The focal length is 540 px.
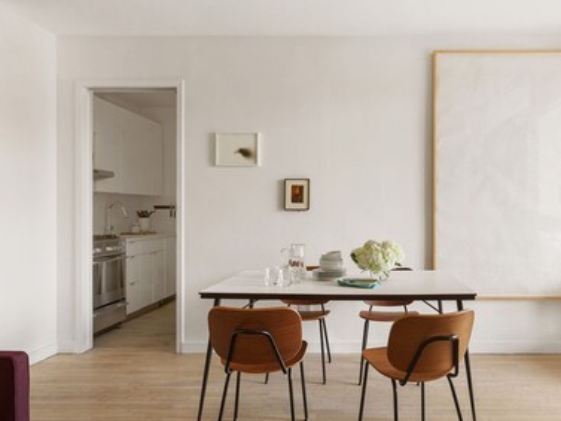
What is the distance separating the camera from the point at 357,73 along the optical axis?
4418 mm

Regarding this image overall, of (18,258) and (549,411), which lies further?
(18,258)

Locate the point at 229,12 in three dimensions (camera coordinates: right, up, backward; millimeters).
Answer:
(-356, 1445, -4014)

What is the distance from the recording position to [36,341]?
14.8ft

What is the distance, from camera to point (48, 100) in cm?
468

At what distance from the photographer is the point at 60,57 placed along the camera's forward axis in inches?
188

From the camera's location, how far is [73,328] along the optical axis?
4.78m

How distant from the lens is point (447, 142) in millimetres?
4286

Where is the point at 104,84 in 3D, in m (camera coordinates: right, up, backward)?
(-1.44, 1.05, -4.71)

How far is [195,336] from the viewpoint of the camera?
463cm

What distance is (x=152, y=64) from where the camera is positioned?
4.67m

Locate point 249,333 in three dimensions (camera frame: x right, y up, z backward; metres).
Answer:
(-0.13, -0.56, -2.47)

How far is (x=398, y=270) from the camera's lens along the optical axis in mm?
3703

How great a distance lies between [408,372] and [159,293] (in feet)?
16.1

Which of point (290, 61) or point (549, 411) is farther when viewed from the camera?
point (290, 61)

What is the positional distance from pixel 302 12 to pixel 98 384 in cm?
298

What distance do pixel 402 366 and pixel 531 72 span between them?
118 inches

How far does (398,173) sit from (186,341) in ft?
7.37

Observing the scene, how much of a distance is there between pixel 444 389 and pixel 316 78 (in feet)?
8.58

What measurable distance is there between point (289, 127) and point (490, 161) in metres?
1.68
